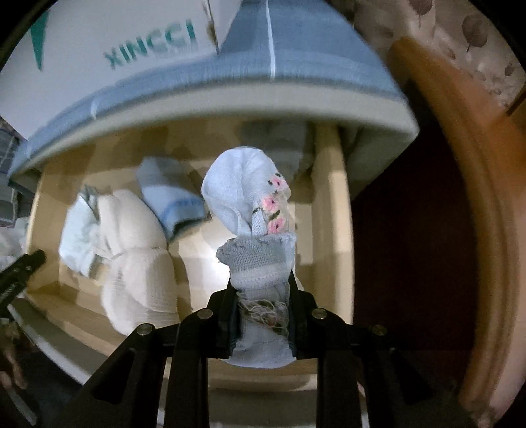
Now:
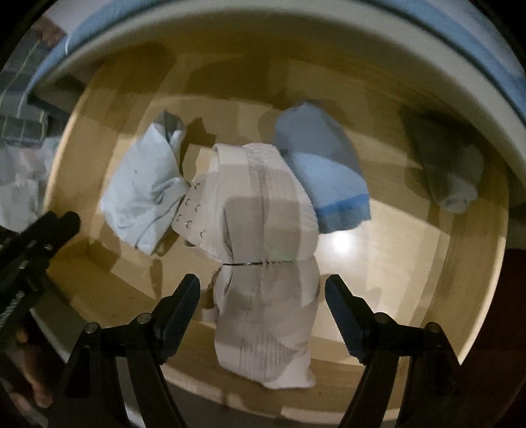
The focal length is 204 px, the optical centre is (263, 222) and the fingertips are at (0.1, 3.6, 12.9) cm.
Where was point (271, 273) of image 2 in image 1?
[126, 257]
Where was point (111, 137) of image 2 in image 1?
[62, 208]
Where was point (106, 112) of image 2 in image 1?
[57, 190]
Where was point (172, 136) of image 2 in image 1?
[89, 199]
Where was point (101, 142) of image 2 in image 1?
[56, 211]
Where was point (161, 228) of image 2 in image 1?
[91, 256]
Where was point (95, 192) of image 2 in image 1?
[57, 249]
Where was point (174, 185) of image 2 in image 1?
[93, 228]
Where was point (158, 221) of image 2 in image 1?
[89, 253]
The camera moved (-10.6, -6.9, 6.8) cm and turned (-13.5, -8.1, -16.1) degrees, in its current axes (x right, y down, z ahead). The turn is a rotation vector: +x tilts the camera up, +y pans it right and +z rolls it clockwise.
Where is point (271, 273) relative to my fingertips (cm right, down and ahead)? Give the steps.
Match in image 1: (126, 257)
Lens distortion: too large to triangulate
Depth ≈ 10.4 cm
Right of the camera = (x − centre x) × depth ÷ focal length = (271 − 263) × 10.4 ÷ 204 = 0.4 cm
Down from the camera = (y − centre y) × depth ÷ focal length = (273 − 222) × 10.4 ÷ 204 = 2.6 cm
Offset = (right, down, depth) − fingertips = (0.4, 2.6, 10.4) − (0.1, 3.6, 12.9) = (0.3, -1.0, -2.5) cm
Between the fingers? maybe
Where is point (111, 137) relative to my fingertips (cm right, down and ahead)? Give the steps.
Match in image 1: (62, 208)
Lens distortion: too large to triangulate
Depth ≈ 15.9 cm
Right of the camera ≈ -16.3 cm
Down from the camera ≈ -9.1 cm
Offset = (right, down, depth) − fingertips = (-16.3, -9.1, 15.9) − (0.1, 3.6, 12.9) = (-16.4, -12.7, 3.0) cm
Between the fingers? no
